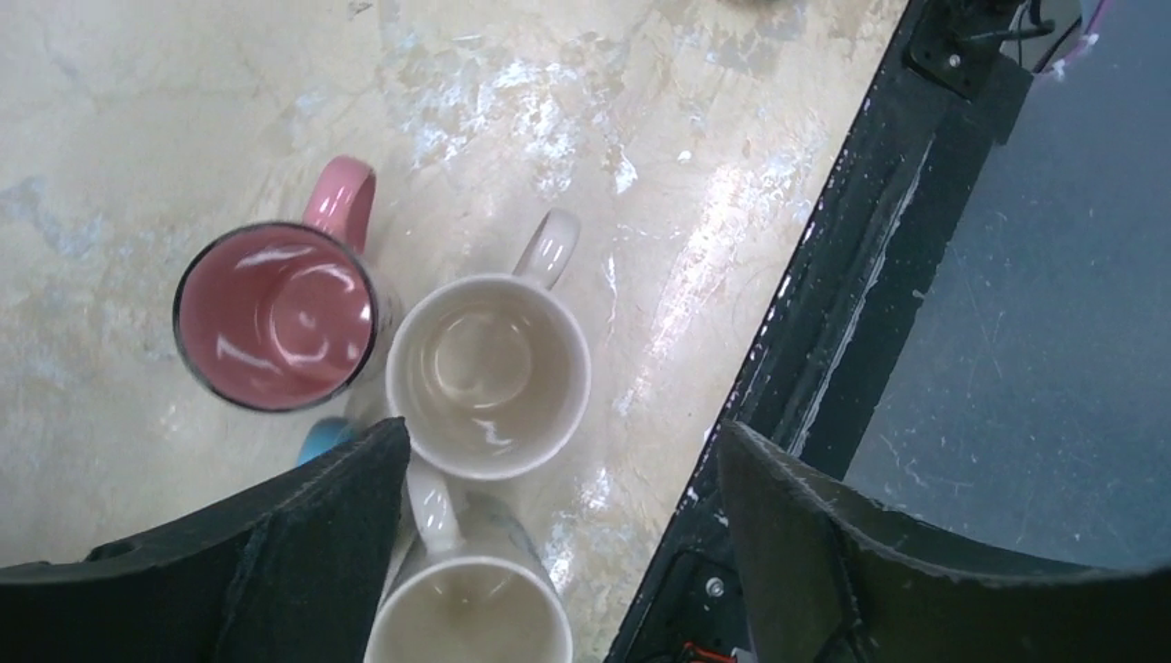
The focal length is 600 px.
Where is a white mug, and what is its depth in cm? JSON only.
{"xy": [489, 351], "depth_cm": 39.7}
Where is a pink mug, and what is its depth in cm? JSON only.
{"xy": [286, 314], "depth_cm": 36.5}
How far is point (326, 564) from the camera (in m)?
0.101
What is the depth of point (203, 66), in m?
0.364
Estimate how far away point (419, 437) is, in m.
0.263
